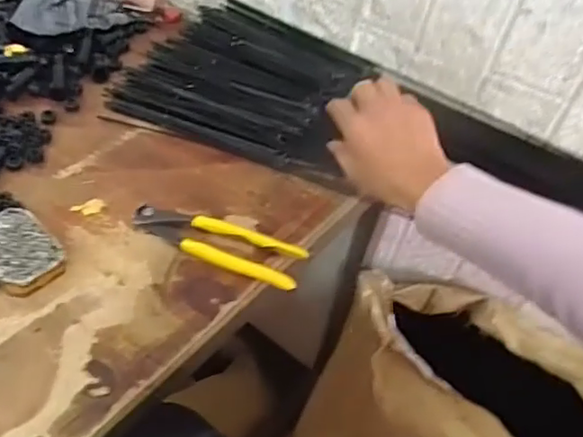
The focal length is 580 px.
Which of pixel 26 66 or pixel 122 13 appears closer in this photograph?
pixel 26 66

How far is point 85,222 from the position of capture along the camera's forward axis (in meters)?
0.537

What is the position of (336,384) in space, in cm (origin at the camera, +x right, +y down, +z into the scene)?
(5.4, 22.5, 80.6)

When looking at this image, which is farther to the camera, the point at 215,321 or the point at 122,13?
the point at 122,13

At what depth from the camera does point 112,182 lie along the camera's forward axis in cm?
57.7

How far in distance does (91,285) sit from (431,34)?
422 millimetres

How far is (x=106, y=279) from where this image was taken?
494 millimetres

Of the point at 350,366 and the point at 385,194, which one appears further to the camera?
the point at 350,366

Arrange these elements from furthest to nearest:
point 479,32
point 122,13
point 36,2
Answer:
1. point 122,13
2. point 36,2
3. point 479,32

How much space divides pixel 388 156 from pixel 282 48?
0.837ft

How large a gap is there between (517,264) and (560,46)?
0.791ft

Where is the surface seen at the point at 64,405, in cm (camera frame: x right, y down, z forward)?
(-17.2, 14.3, 41.0)

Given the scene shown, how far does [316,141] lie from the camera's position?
635mm

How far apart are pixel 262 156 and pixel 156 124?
0.129 meters

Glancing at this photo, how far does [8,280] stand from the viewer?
45.3 cm

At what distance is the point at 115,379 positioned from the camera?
0.427m

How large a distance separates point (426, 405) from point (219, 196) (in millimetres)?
309

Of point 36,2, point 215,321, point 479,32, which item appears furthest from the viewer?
point 36,2

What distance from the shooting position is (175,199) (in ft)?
1.894

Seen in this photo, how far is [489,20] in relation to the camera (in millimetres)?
597

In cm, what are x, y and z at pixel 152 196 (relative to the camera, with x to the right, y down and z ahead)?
(-14.3, -2.2, 57.4)

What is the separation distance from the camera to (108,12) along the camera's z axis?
74.3 centimetres

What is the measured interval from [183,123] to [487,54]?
12.14 inches
